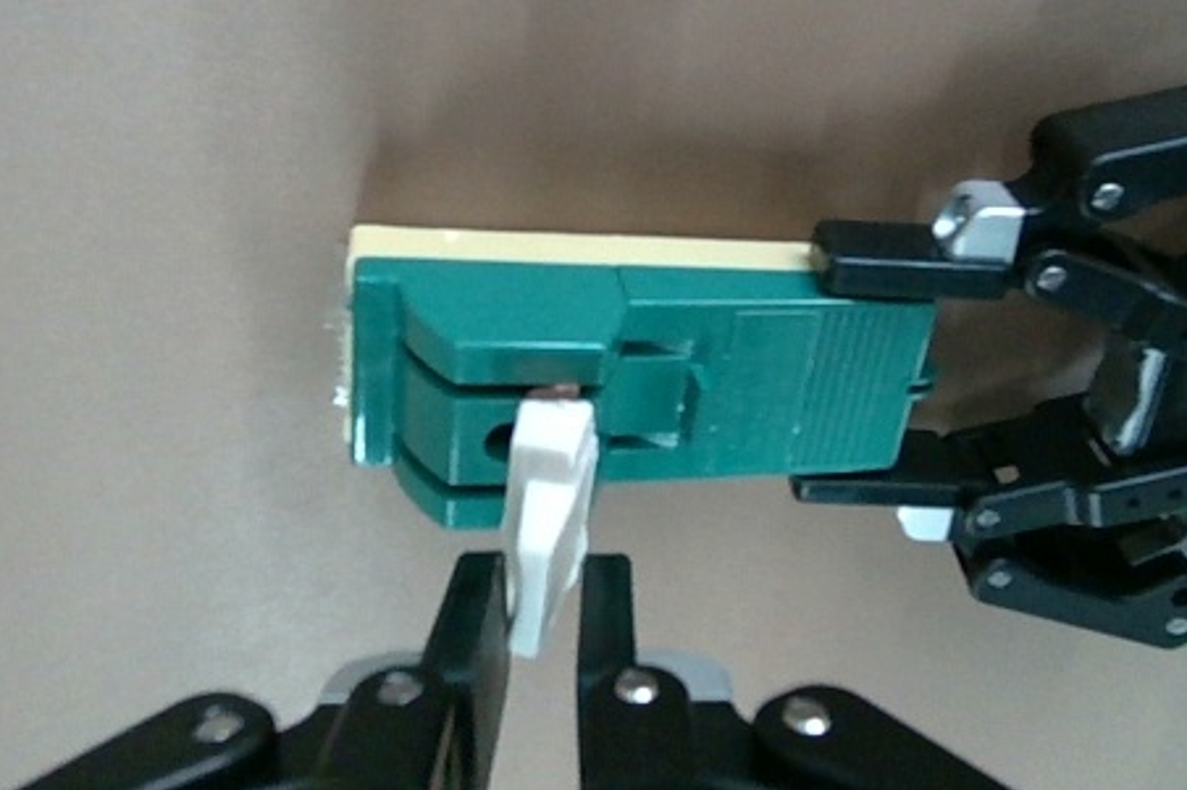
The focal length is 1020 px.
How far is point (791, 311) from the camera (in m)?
0.203
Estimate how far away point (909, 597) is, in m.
0.284
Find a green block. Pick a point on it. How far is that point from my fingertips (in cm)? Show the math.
Where the fingertips would meet: at (546, 626), depth ≈ 16.4 cm
Green block: at (715, 371), depth ≈ 20.4 cm
Ahead = object depth − fingertip depth = 20.4 − 16.4 = 4.0 cm
Right of the fingertips ≈ 3.1 cm
Down from the fingertips ≈ -3.7 cm
Straight-line distance = √(ahead² + right² + down²) = √(4.0² + 3.1² + (-3.7)²) = 6.3 cm
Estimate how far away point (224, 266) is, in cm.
21.0
